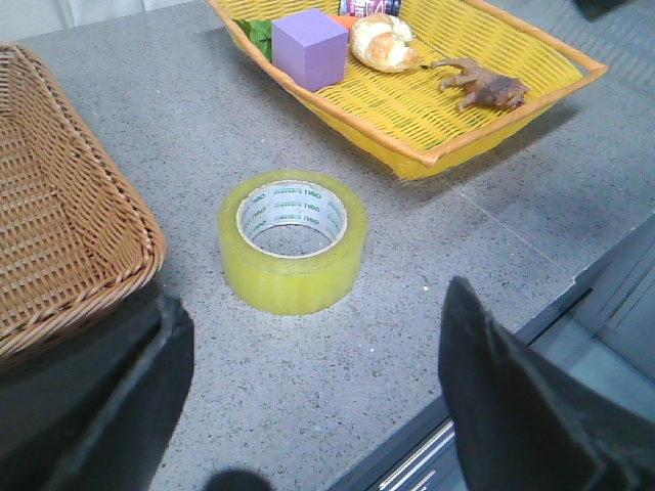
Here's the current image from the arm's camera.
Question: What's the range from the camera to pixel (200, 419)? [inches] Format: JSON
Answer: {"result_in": 12.3}

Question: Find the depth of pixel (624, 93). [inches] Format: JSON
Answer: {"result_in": 24.4}

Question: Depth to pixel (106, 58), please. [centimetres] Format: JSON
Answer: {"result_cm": 60.4}

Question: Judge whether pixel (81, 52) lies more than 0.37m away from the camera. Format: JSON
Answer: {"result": true}

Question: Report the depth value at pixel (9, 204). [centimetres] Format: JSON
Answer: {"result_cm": 40.8}

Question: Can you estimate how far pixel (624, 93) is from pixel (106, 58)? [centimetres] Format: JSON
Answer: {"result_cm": 62.9}

